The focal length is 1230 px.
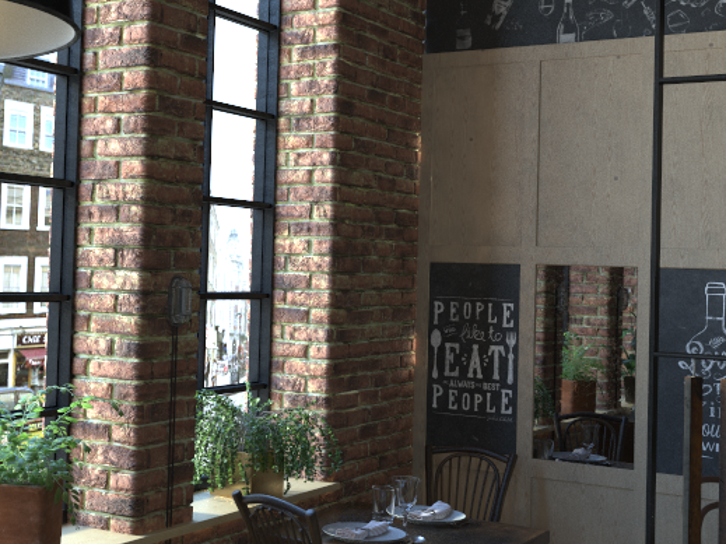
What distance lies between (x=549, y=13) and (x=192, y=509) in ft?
8.37

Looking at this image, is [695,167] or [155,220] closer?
[155,220]

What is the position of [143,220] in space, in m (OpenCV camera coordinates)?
(-0.63, -0.15, 3.53)

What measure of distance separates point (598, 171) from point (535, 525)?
141cm

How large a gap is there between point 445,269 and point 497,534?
1303mm

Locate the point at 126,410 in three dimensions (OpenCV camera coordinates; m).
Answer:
(-0.68, 0.40, 3.54)

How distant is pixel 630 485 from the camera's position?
4.97 meters

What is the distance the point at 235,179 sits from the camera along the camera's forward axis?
454 centimetres

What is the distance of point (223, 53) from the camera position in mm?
4437

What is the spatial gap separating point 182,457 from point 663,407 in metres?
2.03

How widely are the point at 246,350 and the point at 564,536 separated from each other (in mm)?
1466

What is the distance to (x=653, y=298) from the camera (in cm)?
318

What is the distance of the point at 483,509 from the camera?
5.22m

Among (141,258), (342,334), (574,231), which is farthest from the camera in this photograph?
(574,231)

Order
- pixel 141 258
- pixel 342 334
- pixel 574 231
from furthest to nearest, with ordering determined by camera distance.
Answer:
pixel 574 231
pixel 342 334
pixel 141 258

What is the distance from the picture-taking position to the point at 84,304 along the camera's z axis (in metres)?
3.61

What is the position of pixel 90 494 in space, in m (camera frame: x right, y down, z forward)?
(-0.80, 0.66, 3.59)

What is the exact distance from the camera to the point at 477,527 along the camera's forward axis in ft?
14.6

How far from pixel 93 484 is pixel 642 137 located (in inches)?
101

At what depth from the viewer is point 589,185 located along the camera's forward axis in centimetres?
505

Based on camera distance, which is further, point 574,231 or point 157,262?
point 574,231

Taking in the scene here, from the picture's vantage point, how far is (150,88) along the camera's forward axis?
3533mm
